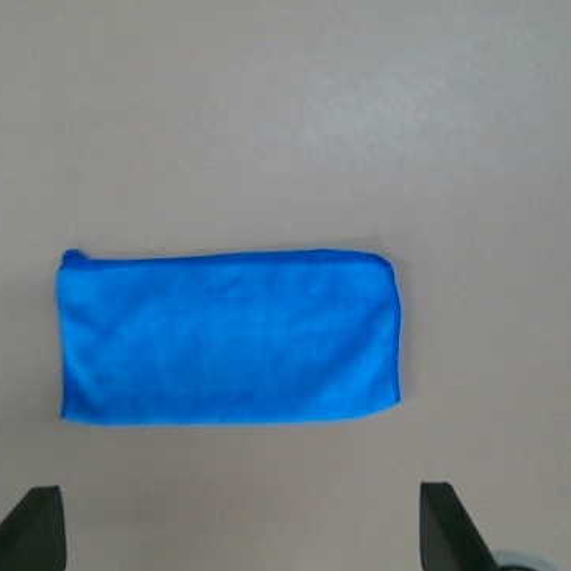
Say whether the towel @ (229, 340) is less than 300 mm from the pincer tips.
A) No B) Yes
A)
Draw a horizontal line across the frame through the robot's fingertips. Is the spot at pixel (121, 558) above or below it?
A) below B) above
A)
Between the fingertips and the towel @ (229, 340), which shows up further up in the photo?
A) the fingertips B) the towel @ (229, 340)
B)
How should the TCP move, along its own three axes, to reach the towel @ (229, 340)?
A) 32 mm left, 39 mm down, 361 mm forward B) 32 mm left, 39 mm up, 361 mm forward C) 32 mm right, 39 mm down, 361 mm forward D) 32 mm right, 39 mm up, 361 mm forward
A)
